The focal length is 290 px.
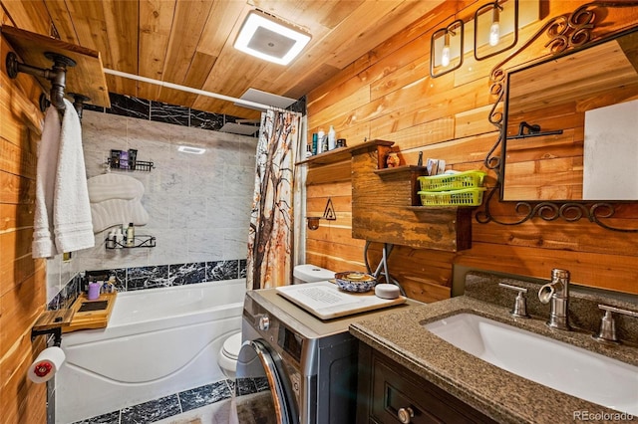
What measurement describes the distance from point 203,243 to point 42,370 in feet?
6.18

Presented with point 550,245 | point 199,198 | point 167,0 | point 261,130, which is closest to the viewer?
point 550,245

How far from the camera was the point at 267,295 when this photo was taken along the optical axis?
148cm

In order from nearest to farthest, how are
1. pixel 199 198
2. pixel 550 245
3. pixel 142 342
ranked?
pixel 550 245 → pixel 142 342 → pixel 199 198

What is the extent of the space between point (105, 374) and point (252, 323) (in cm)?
130

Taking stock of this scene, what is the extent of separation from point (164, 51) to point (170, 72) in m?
0.32

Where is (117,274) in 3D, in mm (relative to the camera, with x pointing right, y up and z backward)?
(-1818, -561, -2639)

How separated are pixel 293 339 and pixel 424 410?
0.48m

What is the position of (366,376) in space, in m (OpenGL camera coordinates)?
(0.15, -0.53, -0.94)

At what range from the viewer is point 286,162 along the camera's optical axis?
2414 millimetres

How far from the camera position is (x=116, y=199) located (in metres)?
2.65

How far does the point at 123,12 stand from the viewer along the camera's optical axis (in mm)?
1513

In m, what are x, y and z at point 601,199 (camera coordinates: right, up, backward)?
(0.86, 0.04, -0.89)

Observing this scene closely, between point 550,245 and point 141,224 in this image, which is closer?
point 550,245

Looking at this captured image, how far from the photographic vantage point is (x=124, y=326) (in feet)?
6.44

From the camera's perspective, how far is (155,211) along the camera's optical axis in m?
2.81

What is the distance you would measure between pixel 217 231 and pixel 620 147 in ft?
9.93

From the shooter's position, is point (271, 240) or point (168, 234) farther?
point (168, 234)

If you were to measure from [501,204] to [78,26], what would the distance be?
234 cm

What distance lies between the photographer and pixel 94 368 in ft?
6.12

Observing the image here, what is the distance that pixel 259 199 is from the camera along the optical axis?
238 centimetres

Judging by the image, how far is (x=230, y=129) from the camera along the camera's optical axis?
10.5ft

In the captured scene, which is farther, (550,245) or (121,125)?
(121,125)
